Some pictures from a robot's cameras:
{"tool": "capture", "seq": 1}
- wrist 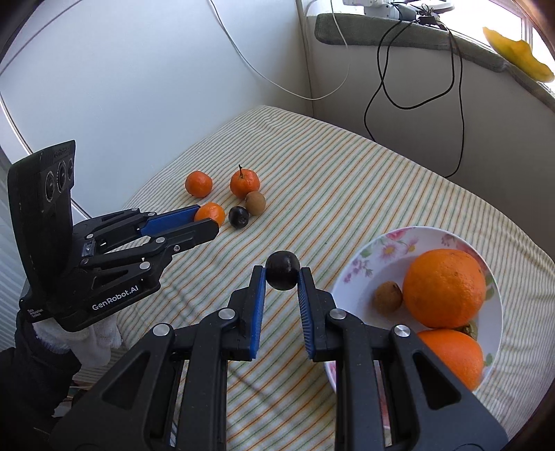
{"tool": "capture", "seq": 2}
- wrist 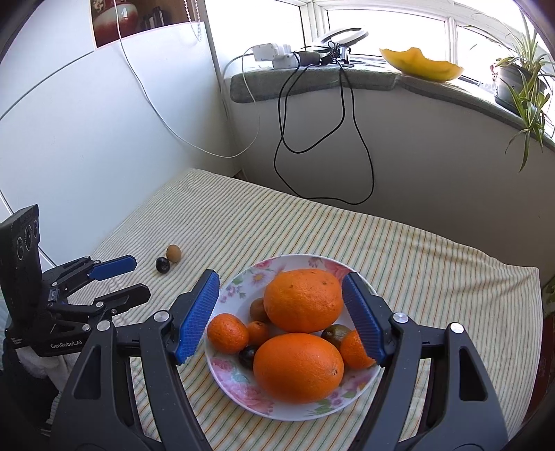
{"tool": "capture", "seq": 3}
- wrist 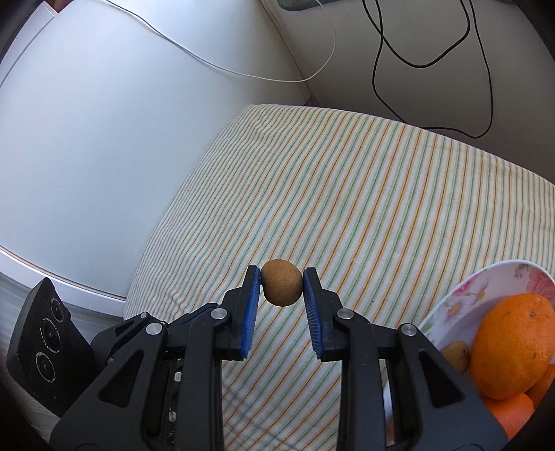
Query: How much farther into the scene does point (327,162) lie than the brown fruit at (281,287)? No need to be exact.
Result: By about 0.11 metres.
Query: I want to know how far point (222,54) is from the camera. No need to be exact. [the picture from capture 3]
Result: Close to 0.28 metres.
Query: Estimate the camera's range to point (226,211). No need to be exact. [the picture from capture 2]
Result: The depth is 0.36 metres.
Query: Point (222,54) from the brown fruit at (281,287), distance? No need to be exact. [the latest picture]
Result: That's roughly 0.37 metres.
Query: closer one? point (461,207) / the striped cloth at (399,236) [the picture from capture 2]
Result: The striped cloth at (399,236), it seems.
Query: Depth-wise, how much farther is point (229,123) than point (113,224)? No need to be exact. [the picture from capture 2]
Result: 0.21 metres more distance.
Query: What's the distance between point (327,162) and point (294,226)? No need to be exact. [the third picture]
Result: 0.08 metres or so.
